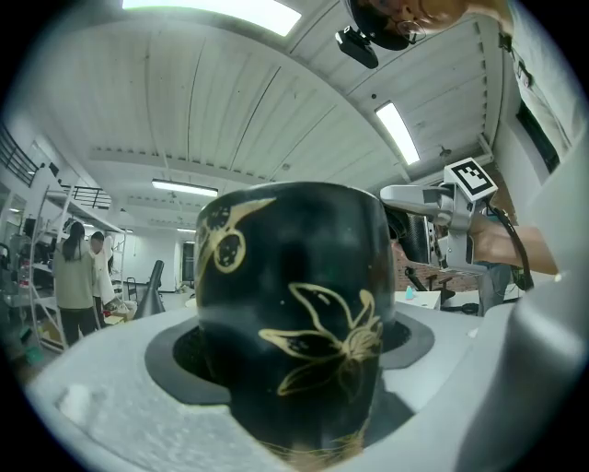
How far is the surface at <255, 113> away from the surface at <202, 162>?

1.22 meters

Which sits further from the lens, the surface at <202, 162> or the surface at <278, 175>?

the surface at <278, 175>

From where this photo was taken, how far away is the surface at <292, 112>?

1.29 meters

